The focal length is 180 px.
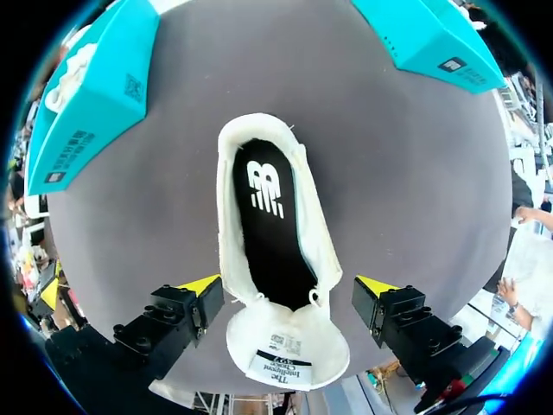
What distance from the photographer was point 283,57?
18.6 centimetres

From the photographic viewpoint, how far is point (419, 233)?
0.244 metres

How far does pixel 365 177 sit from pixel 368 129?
0.223ft

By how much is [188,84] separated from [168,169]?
0.127 metres

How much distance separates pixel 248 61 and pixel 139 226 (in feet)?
0.940

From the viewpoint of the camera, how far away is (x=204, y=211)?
0.699 ft

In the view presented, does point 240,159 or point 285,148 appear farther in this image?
point 240,159

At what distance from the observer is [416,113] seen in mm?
212

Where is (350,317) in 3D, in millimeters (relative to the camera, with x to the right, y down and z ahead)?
(103, 177, 258)

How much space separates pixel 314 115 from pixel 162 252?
284mm

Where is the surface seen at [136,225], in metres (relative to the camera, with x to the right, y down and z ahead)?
(-0.234, 0.019, 0.206)

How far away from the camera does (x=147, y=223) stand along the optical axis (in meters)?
0.208

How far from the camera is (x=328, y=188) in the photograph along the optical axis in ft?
0.726

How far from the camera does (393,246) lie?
9.57 inches

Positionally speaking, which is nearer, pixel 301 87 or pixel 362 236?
pixel 301 87

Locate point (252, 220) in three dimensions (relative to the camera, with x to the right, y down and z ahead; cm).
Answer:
(-3.6, 0.8, 18.0)

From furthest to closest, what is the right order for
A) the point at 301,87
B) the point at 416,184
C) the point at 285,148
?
the point at 416,184
the point at 301,87
the point at 285,148

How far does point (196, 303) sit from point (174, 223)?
0.595ft

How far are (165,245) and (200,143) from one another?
0.152m

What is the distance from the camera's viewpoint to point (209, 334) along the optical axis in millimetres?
244

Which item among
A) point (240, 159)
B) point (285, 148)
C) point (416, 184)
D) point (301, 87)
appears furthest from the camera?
point (416, 184)

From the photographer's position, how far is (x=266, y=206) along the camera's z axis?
17.8cm

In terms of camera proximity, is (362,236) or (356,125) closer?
(356,125)
